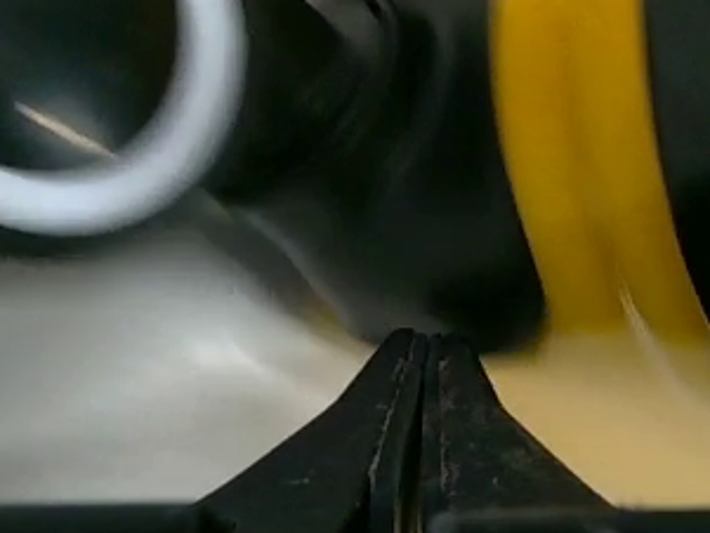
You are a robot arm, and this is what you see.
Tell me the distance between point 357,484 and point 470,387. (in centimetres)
Roughly 3.2 centimetres in a straight line.
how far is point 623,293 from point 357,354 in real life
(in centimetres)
approx 9.0 centimetres
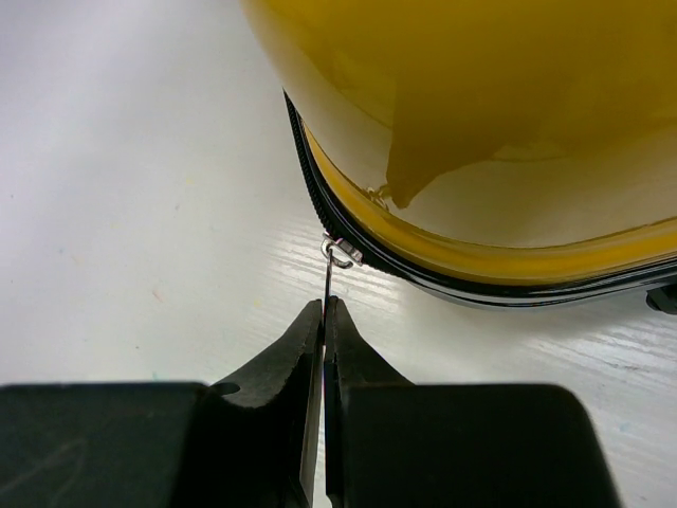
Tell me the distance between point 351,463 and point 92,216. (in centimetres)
Roughly 36.0 centimetres in a straight line.
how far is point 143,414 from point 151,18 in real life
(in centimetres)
approx 42.2 centimetres
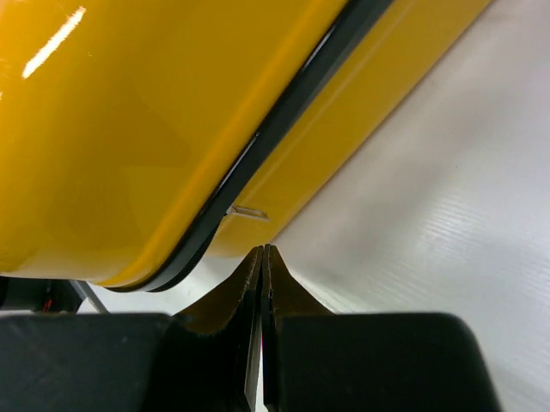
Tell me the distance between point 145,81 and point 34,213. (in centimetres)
Roughly 6.6 centimetres in a straight line.
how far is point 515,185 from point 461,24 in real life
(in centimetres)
approx 11.2 centimetres
